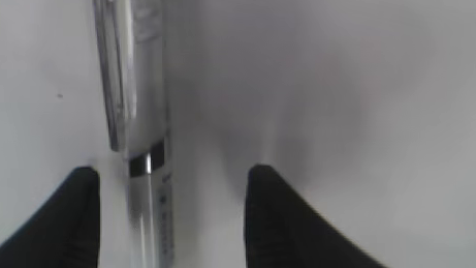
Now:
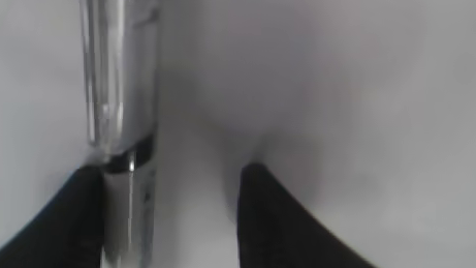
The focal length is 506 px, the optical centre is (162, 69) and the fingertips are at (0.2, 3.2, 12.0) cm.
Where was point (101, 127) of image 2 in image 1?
[119, 135]
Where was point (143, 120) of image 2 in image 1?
[155, 127]
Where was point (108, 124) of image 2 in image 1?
[125, 132]
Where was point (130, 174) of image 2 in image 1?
[148, 176]
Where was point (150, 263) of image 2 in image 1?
[172, 262]
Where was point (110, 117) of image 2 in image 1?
[126, 125]
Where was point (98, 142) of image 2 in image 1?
[117, 148]
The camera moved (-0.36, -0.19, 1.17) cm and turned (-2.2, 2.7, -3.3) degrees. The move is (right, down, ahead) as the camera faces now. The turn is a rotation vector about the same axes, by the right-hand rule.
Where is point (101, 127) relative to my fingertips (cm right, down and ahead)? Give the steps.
Match in image 1: (119, 135)
Lens distortion: small
With the camera's turn undone = (119, 135) rotated by (2.2, -2.7, 3.3) degrees = (92, 112)
Disparity in y = 112 − 127 = -15 px
Pixels from centre = 112 − 69 = 43 px
Depth = (focal length × move down − pixels from centre × move ahead) ÷ disparity = (506 × (-0.19) − 43 × 1.17) ÷ (-15) = (-96.14 − 50.31) ÷ (-15) = -146.45 ÷ (-15) = 9.8 cm
Right of the camera = (x − centre x) × depth ÷ focal length = (101 − 162) × 9.8 ÷ 506 = -1.2 cm
Down from the camera = (y − centre y) × depth ÷ focal length = (127 − 69) × 9.8 ÷ 506 = 1.1 cm
Offset = (right, down, depth) − fingertips = (-1.2, 1.1, 9.8) − (0.2, 3.2, 12.0) = (-1.4, -2.1, -2.2) cm
Between the fingers? no
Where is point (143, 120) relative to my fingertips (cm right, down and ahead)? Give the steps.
Match in image 1: (155, 127)
Lens distortion: small, but the shift is too small to rely on once the turn is undone
Depth by eye ≈ 10.3 cm
Right of the camera = (x − centre x) × depth ÷ focal length = (143 − 162) × 10.3 ÷ 506 = -0.4 cm
Down from the camera = (y − centre y) × depth ÷ focal length = (120 − 69) × 10.3 ÷ 506 = 1.0 cm
Offset = (right, down, depth) − fingertips = (-0.4, 1.0, 10.3) − (0.2, 3.2, 12.0) = (-0.6, -2.2, -1.7) cm
Between the fingers? no
